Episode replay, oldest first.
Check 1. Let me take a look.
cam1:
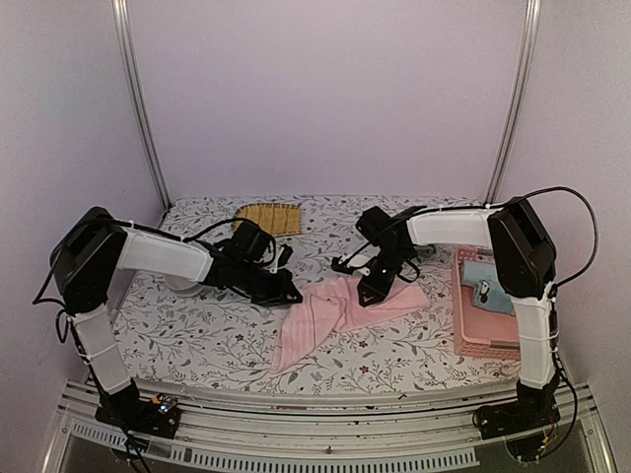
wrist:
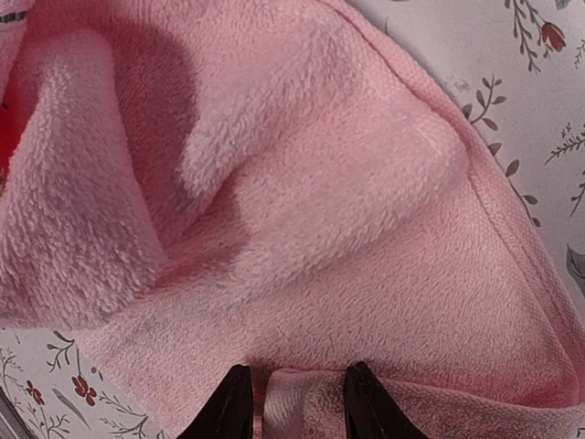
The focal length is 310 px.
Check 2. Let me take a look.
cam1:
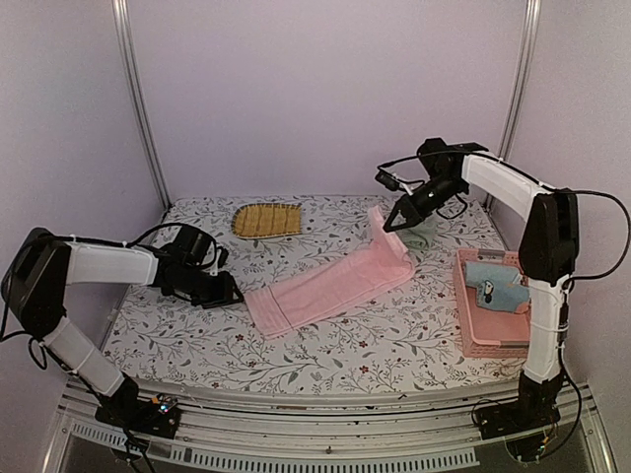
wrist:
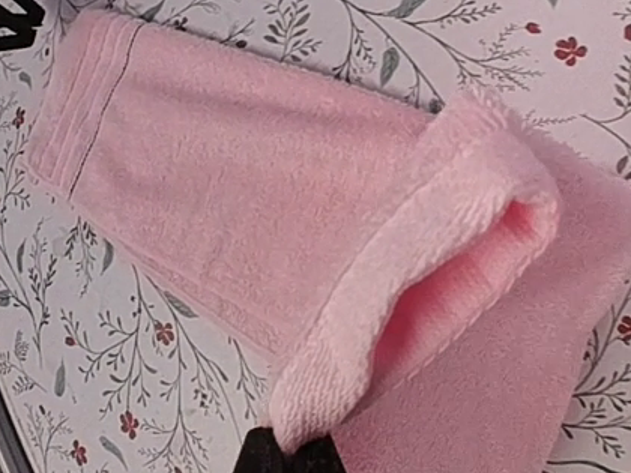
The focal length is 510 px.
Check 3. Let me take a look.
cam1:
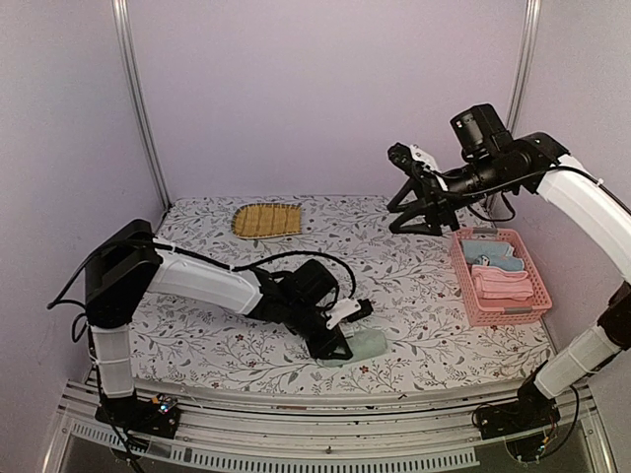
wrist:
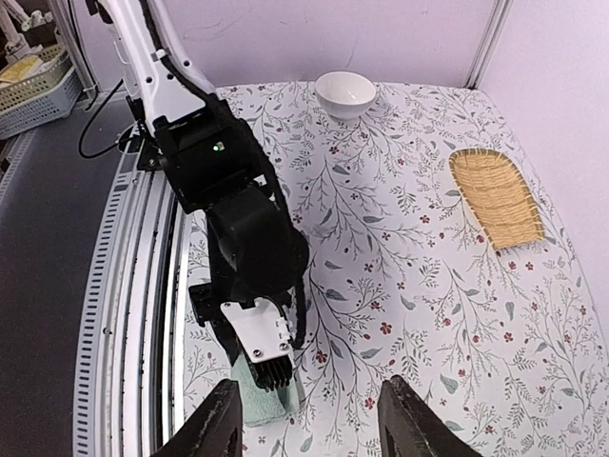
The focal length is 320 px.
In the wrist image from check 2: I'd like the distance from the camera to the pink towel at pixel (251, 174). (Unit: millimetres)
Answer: 295 mm
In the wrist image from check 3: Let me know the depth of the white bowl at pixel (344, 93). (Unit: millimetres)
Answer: 626 mm
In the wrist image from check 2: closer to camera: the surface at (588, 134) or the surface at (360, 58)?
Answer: The surface at (588, 134)
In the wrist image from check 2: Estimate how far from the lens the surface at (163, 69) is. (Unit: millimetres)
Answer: 321 mm
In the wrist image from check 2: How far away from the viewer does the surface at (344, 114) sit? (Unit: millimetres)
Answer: 277 mm
